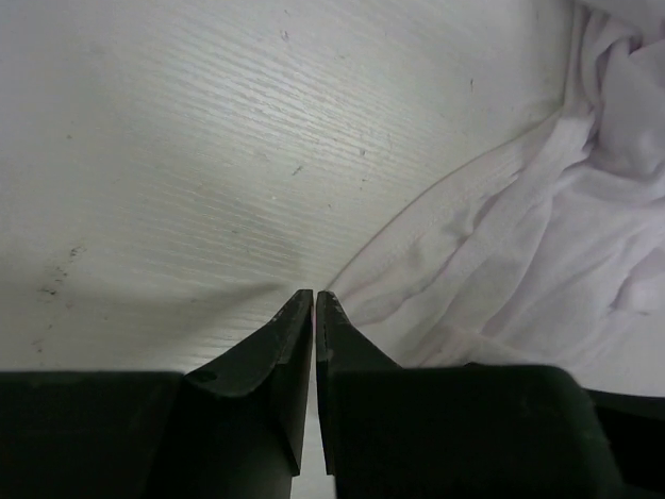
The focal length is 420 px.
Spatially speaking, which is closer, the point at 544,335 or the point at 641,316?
the point at 544,335

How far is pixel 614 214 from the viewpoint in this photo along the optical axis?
21.4cm

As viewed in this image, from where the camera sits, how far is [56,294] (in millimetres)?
122

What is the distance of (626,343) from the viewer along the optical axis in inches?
12.61

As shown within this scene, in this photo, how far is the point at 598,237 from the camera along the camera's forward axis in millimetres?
215

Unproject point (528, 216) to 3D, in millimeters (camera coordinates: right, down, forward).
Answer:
(99, -17, 210)

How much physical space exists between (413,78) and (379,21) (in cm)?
2.5

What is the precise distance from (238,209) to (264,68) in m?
0.05

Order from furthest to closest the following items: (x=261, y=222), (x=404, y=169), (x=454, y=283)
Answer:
1. (x=454, y=283)
2. (x=404, y=169)
3. (x=261, y=222)

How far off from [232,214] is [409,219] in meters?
0.08

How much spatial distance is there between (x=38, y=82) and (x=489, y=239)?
0.630 ft

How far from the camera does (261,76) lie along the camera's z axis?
0.14 metres

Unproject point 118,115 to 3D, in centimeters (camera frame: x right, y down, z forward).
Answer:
(-6.3, -3.9, 12.0)

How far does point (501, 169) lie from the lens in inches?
8.00

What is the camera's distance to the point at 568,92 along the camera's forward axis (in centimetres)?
21.6

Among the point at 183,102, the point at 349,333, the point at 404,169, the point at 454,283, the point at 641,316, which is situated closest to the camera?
the point at 349,333

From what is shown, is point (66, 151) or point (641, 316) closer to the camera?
point (66, 151)

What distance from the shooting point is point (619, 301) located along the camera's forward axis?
30.0 centimetres

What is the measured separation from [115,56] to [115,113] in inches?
0.61

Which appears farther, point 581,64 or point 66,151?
point 581,64

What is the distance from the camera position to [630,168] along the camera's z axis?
0.682ft

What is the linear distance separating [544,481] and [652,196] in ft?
0.78

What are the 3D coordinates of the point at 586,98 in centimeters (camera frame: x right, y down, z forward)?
(13.2, -7.8, 21.5)
